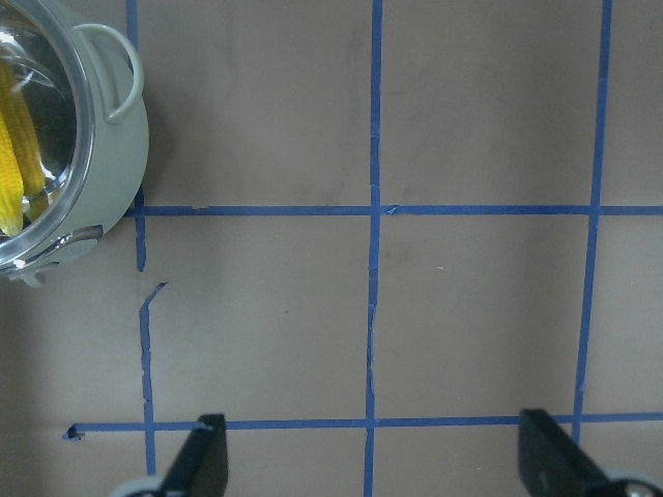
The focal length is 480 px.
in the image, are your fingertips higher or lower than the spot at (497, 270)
lower
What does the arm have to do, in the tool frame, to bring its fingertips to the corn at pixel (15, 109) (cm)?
left: 29.7; up: 15.4; forward: 27.8
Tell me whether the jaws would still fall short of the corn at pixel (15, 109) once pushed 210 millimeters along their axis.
yes
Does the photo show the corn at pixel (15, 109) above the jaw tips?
yes
